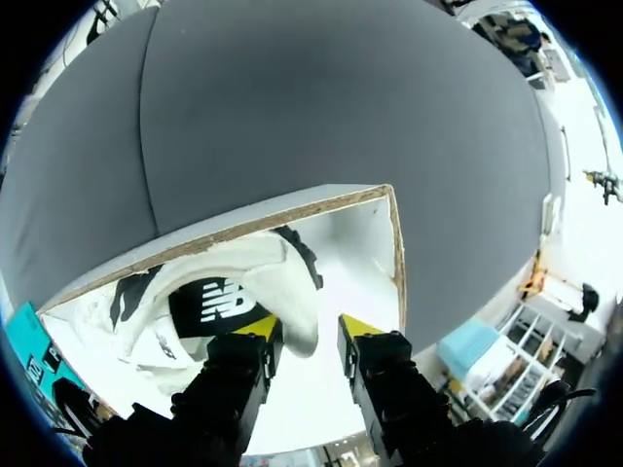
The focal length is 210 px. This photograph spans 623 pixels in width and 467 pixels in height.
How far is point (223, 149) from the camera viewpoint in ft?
0.514

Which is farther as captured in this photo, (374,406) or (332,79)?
(332,79)

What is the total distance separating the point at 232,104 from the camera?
0.147 m

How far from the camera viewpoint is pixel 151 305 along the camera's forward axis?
3.43 inches

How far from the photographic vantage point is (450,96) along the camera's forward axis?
192 mm

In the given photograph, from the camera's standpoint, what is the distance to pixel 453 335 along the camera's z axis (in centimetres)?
151.7

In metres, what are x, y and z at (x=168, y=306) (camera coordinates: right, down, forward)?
(-0.090, 0.043, 0.101)

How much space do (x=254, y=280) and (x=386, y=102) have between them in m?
0.218

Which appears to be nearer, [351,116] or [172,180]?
[172,180]

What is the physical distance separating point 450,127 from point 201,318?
35.7cm

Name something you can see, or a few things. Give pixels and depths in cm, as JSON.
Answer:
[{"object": "shoe", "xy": [224, 292], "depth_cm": 14.3}]

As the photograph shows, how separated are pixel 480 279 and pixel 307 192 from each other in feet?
1.228

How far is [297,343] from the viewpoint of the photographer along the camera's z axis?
9.3 cm

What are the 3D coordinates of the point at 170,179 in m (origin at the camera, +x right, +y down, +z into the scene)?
(-0.130, -0.054, 0.151)

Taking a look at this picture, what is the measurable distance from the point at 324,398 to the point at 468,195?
0.375 meters

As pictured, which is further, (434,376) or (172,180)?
(434,376)

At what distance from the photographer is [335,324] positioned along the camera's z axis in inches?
8.76

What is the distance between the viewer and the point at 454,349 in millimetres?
1365
